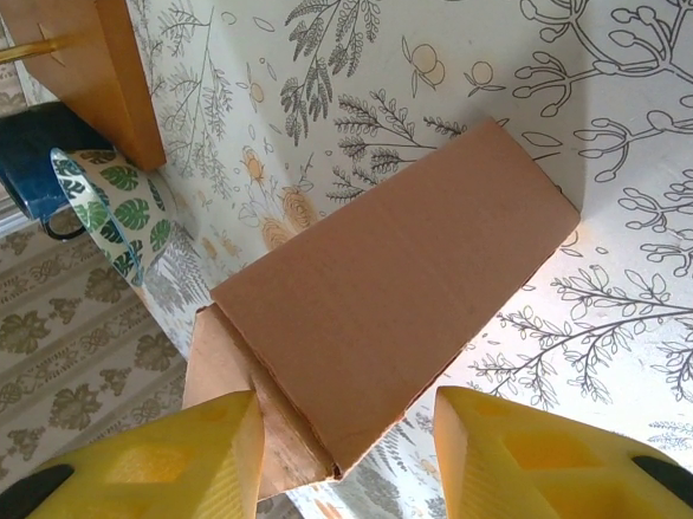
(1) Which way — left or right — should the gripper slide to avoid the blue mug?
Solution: Right
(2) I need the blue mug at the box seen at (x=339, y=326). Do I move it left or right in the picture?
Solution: Right
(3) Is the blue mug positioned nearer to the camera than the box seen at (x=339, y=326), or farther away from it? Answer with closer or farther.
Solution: Farther
